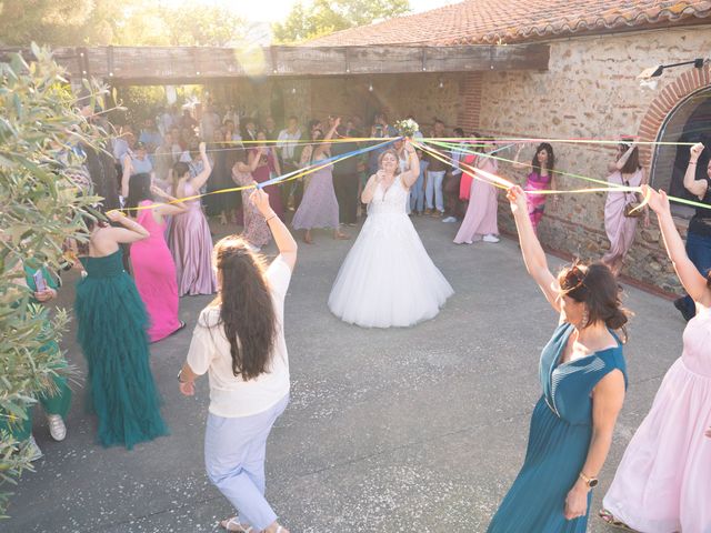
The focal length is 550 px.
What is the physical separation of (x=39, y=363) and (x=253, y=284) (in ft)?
3.13

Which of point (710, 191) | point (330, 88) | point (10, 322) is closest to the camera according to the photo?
point (10, 322)

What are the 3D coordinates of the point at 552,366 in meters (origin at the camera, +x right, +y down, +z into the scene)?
(0.84, 0.43, 2.33)

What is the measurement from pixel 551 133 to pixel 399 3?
4655 centimetres

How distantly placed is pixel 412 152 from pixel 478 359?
2.28 meters

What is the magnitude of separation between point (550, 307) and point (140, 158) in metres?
6.17

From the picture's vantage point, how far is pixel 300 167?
9242 mm

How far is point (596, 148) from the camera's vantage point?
780cm

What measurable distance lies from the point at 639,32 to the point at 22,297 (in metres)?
7.74

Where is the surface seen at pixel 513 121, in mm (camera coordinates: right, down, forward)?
(2680, -2454, 9234)

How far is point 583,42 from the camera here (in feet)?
25.7

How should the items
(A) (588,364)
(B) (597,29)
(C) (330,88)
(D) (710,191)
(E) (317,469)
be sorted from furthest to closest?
(C) (330,88) → (B) (597,29) → (D) (710,191) → (E) (317,469) → (A) (588,364)

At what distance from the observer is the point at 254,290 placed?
2520mm

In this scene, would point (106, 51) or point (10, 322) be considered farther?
point (106, 51)

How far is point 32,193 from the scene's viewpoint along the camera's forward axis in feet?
5.27

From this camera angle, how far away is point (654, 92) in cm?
686

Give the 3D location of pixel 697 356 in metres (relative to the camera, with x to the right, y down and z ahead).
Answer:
(1.77, 0.47, 2.83)

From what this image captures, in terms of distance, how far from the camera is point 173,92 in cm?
2167

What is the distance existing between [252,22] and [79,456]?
6.37 meters

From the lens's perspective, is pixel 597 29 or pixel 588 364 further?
pixel 597 29

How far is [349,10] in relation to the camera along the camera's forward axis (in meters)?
48.5

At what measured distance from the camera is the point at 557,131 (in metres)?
8.41

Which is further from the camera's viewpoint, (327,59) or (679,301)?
(327,59)
